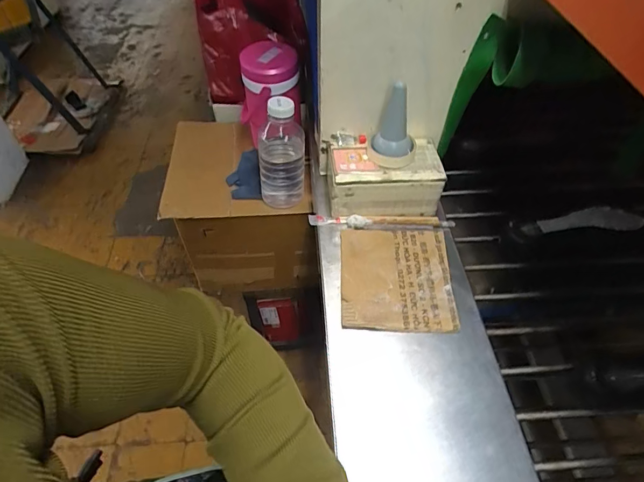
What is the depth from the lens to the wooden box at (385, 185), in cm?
75.5
